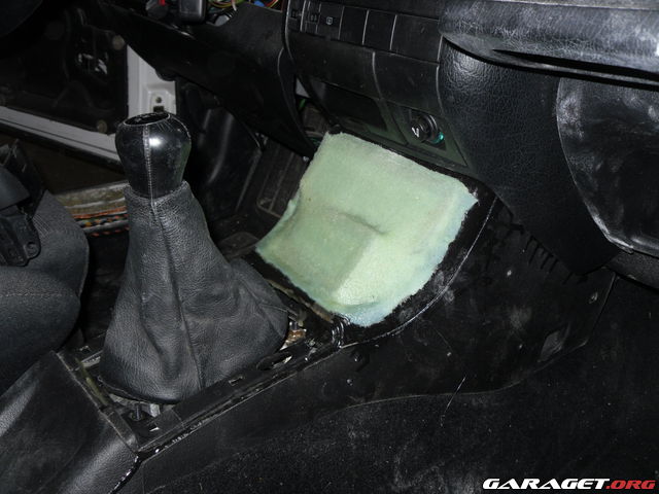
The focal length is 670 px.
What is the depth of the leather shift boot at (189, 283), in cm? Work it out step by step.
Opposite edges: (185, 182), (185, 398)
True size ≈ 16.9 cm
Apparent size = 398 − 182 = 216 px
Depth = focal length × true size / apparent size = 670 × 16.9 / 216 = 52.4 cm
